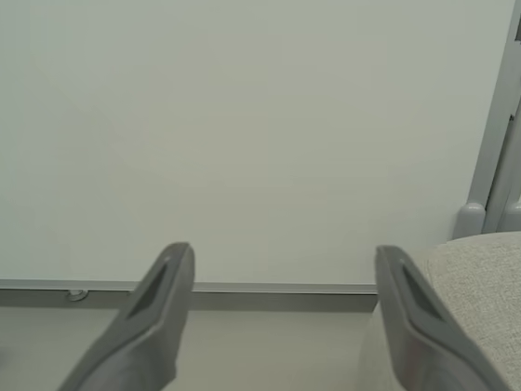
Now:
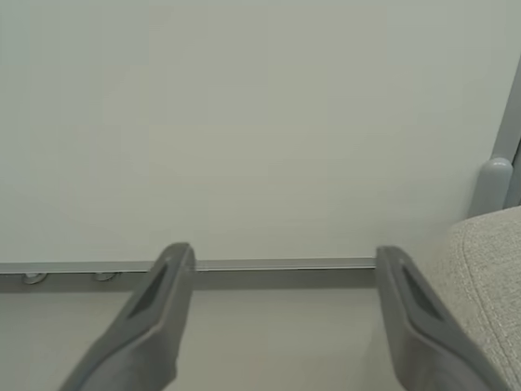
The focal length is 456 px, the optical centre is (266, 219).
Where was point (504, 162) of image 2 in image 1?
[478, 206]
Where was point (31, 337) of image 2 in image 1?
[75, 345]
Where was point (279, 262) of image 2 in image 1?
[290, 287]
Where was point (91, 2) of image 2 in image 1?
[153, 74]
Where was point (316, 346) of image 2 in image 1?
[320, 359]
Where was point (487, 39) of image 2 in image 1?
[459, 109]
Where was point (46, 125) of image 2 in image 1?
[107, 166]
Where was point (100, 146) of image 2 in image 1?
[149, 184]
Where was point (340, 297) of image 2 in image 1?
[341, 319]
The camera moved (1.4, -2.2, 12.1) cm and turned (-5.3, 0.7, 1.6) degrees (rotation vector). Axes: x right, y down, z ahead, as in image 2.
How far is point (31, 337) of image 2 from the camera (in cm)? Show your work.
In image 1: (75, 345)
Lens distortion: small
Corrected for the turn = (75, 345) rotated by (5.3, -0.7, -1.6) degrees = (76, 306)
Disparity in x = 76 - 31 = 45 px
Pixels from centre = 76 - 266 = -190 px
Depth = (focal length · move right - pixels from centre · move ahead) / disparity = (456 · 1.4 - (-190) · 12.1) / 45 = (638.4 - (-2299)) / 45 = 2937.4 / 45 = 65.3 cm
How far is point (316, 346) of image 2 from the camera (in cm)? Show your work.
In image 1: (320, 359)
Lens distortion: small
Corrected for the turn = (320, 359) rotated by (5.3, -0.7, -1.6) degrees = (316, 312)
Disparity in y = 312 - 346 = -34 px
Pixels from centre = 312 - 219 = 93 px
Depth = (focal length · move down - pixels from centre · move ahead) / disparity = (456 · (-2.2) - 93 · 12.1) / (-34) = (-1003.2 - 1125.3) / (-34) = -2128.5 / (-34) = 62.6 cm
